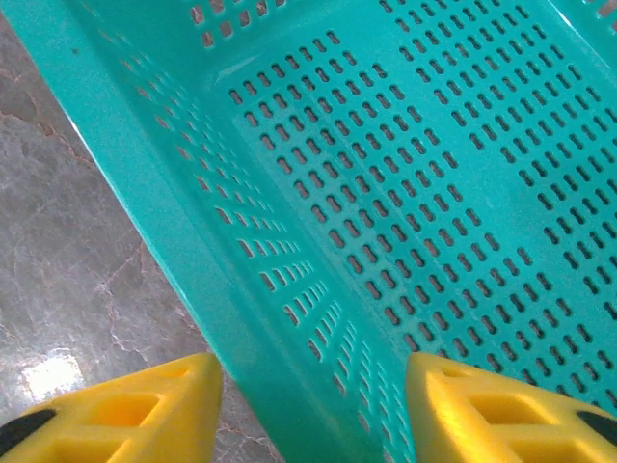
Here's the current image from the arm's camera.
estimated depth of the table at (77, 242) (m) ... 0.183
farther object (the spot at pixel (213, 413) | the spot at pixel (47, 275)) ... spot at pixel (47, 275)
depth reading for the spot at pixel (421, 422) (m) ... 0.081
